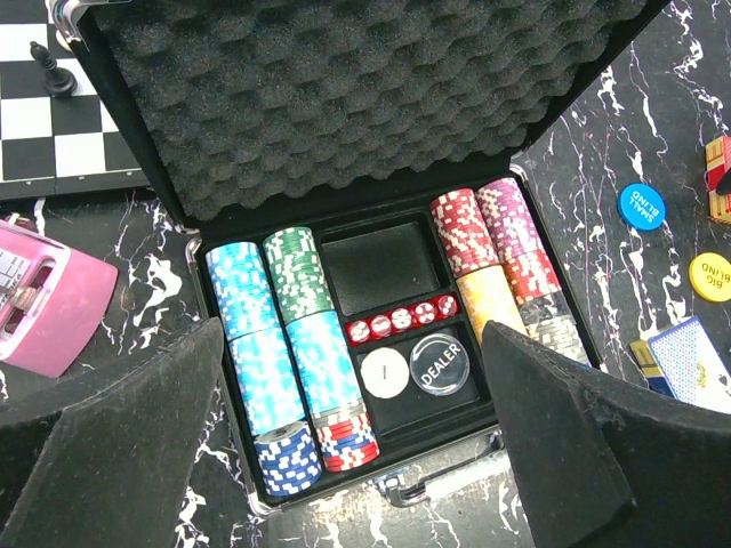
end effector to the black-and-white chessboard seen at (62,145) axial: 22 centimetres
the black-and-white chessboard left/right of gripper: left
